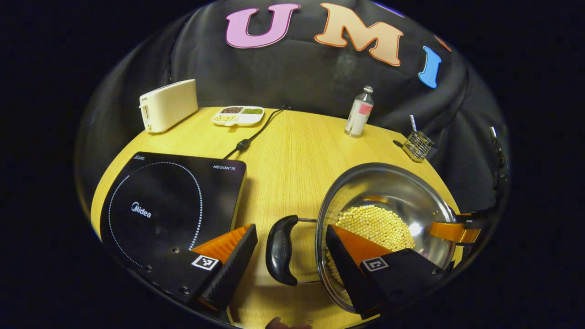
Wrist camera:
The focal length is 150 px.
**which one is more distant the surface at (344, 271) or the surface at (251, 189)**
It would be the surface at (251, 189).

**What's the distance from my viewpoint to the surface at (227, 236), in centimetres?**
10.7 cm.

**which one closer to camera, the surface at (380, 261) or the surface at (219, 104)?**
The surface at (380, 261) is nearer the lens.

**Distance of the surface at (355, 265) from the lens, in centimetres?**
The camera is 7.0 cm from the surface at (355, 265).

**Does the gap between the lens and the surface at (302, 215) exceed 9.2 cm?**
Yes

